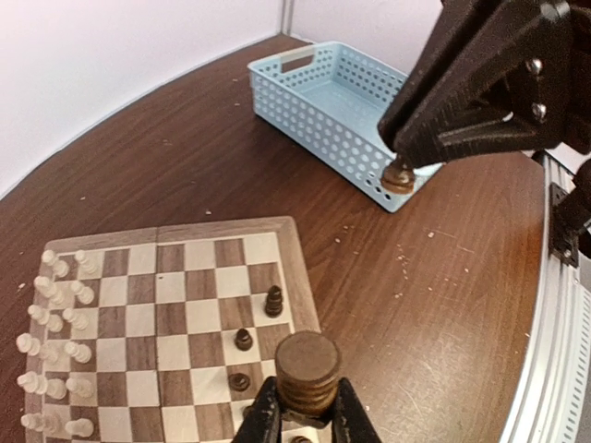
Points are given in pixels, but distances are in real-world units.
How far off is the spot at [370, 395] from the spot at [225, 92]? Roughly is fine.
Just about 50 centimeters.
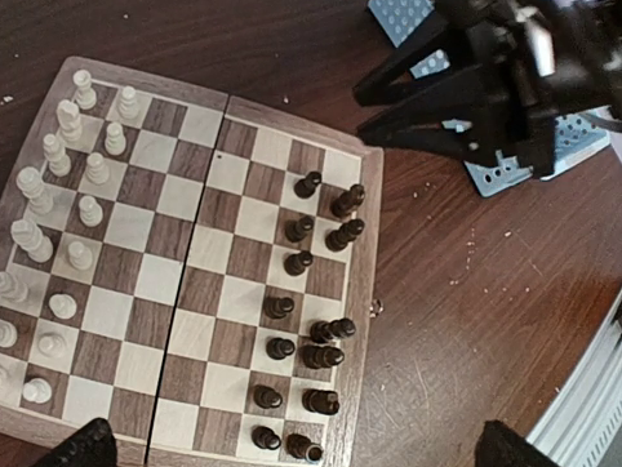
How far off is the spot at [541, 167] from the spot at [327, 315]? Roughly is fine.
Just about 18 centimeters.
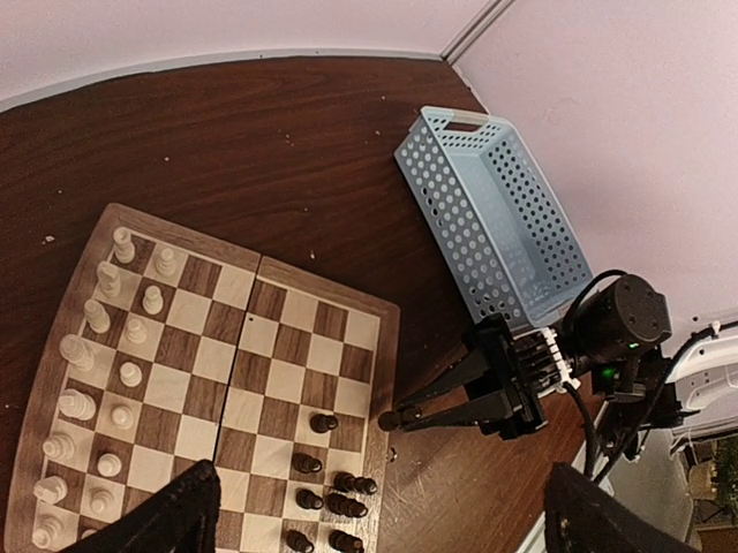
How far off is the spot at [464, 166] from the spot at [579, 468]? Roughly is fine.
Just about 49 centimeters.
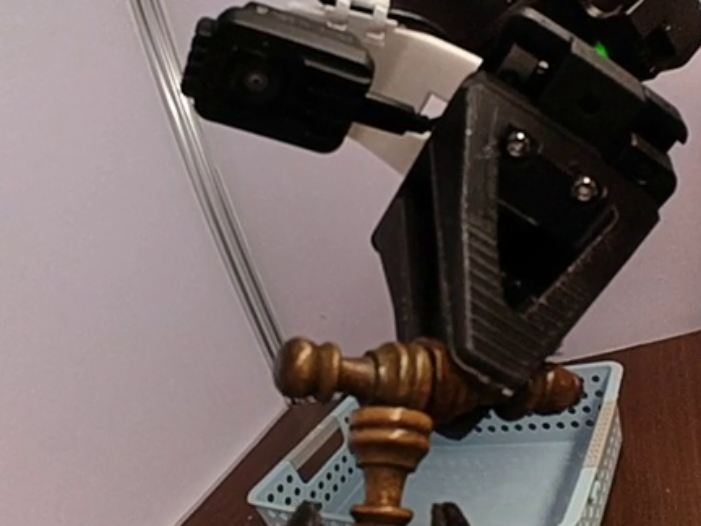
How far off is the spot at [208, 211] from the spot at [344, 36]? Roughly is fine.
Just about 72 centimeters.
